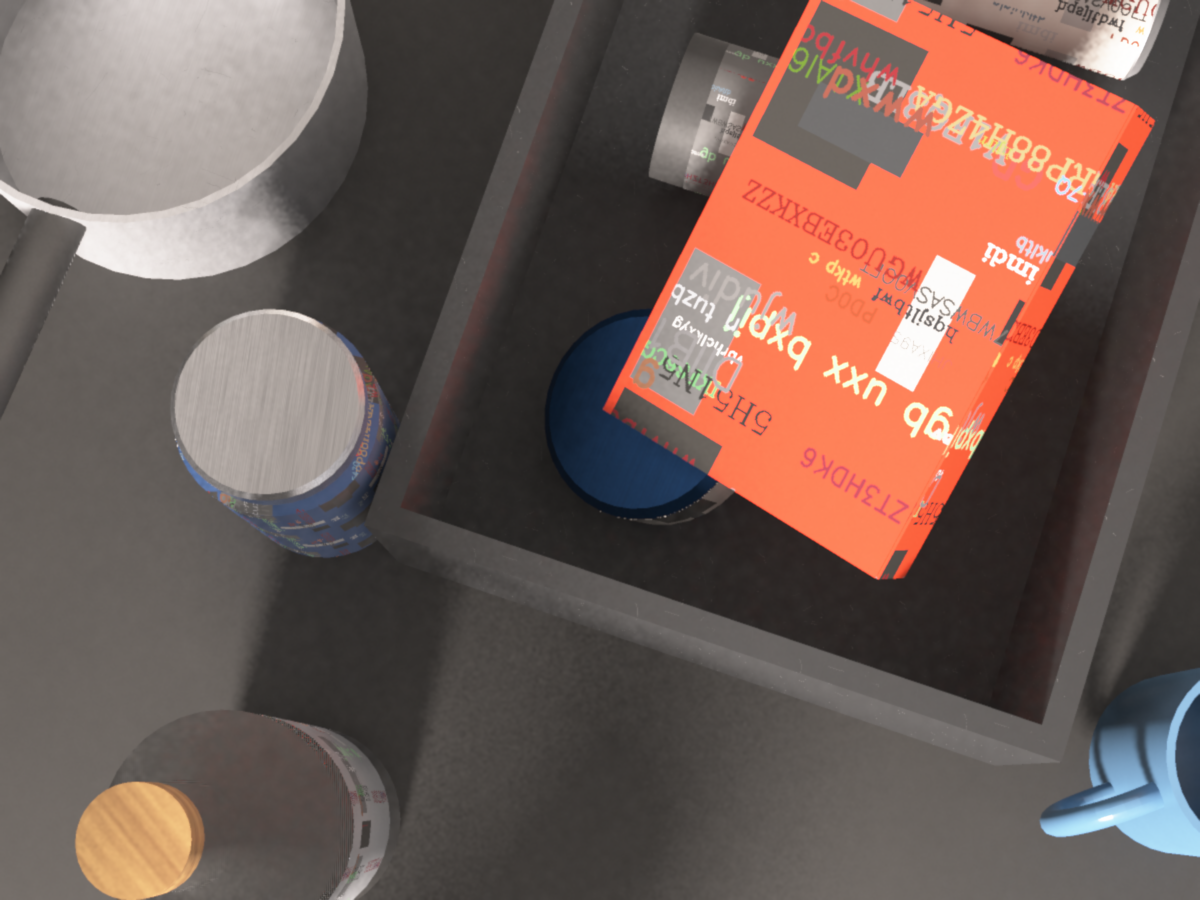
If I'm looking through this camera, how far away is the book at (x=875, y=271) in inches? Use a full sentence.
In camera coordinates, the book at (x=875, y=271) has a depth of 28.0 inches.

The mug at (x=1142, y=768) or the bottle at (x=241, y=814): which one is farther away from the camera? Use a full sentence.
Looking at the mug at (x=1142, y=768) and the bottle at (x=241, y=814), the one further back is the mug.

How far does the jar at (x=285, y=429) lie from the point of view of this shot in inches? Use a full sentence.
The distance from the camera to the jar at (x=285, y=429) is 26.7 inches.

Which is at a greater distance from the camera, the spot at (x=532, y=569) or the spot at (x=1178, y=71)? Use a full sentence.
Ranking the spot at (x=532, y=569) and the spot at (x=1178, y=71) by depth, the farther comes out as the spot at (x=1178, y=71).

